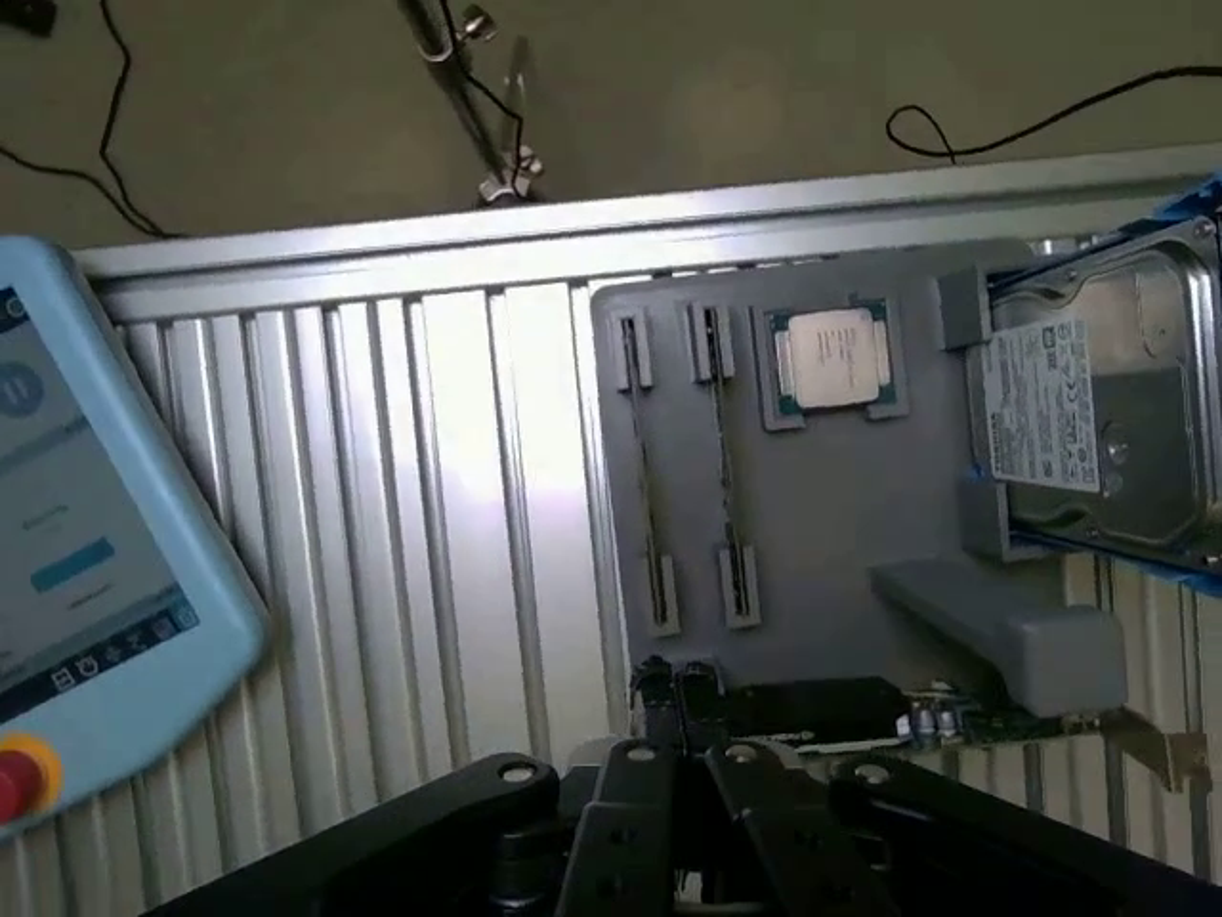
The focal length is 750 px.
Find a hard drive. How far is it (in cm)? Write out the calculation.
Position in the image: (1093, 381)
Edge pixels: (1094, 251), (1094, 547)
Size in pixels = 547 - 251 = 296 px
Physical size ≈ 10.2 cm
Distance = focal length * physical size / size in pixels = 750 * 10.2 / 296 = 25.8 cm
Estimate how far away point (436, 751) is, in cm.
35.9
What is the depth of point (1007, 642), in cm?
22.3
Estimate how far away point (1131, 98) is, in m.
1.155
